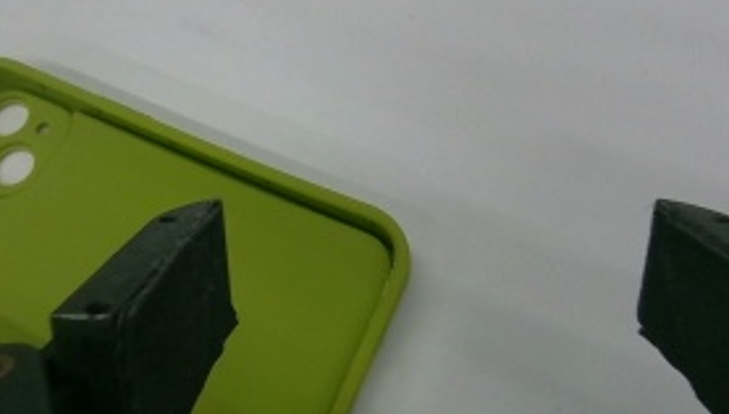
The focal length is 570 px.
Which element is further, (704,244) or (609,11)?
(609,11)

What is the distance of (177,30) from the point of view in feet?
0.636

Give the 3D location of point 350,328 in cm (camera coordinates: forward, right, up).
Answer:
(15.0, -0.4, -3.2)

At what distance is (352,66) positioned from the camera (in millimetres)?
183

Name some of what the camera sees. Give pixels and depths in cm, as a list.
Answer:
- case (263, 263): 15.9 cm

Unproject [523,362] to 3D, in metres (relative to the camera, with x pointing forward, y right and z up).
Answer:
(0.144, 0.040, -0.040)

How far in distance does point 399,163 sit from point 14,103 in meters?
0.126

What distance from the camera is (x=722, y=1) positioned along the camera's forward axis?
0.596ft

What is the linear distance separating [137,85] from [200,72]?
0.021m

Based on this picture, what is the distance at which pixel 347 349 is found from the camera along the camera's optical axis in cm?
14.8

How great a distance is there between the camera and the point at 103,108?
0.178 metres

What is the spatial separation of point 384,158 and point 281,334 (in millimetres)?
58

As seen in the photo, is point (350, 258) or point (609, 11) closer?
point (350, 258)

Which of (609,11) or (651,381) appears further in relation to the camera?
(609,11)

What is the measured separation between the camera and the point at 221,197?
0.168m

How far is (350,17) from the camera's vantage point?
0.190 metres

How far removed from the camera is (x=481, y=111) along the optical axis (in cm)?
17.3
